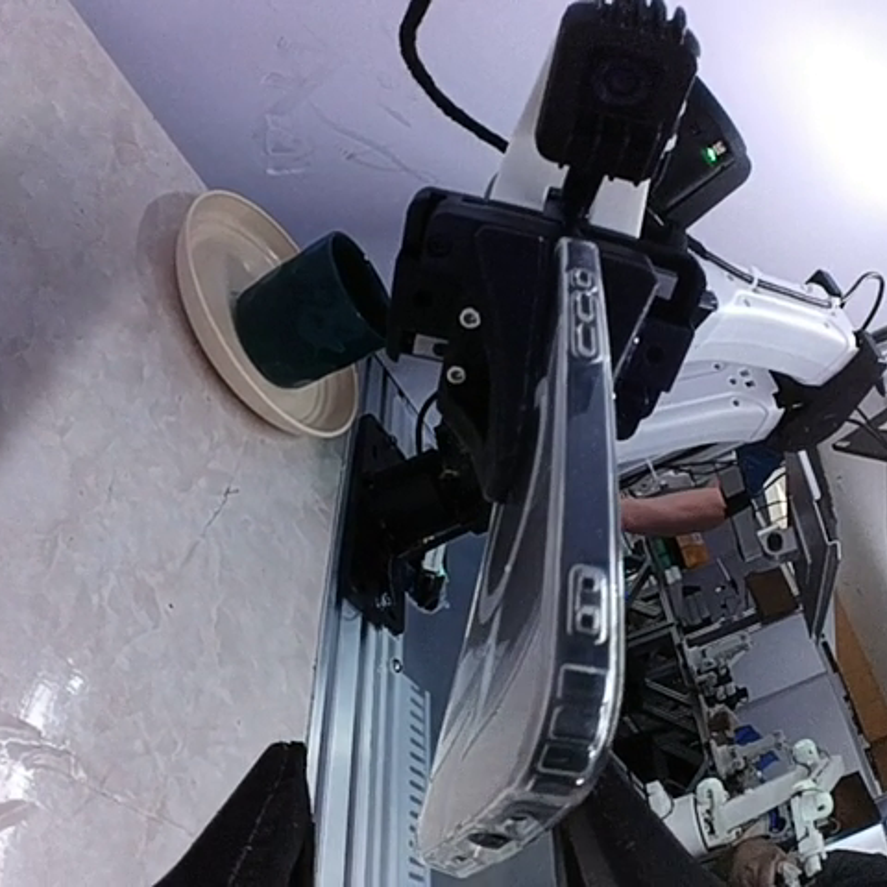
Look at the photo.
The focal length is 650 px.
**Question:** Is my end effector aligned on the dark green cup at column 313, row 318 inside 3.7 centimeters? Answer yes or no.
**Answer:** No

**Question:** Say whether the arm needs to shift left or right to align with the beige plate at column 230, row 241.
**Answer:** Left

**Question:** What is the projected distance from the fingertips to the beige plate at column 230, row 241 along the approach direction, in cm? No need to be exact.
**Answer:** 41 centimeters

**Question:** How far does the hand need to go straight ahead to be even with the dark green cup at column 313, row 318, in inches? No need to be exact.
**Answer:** 14 inches

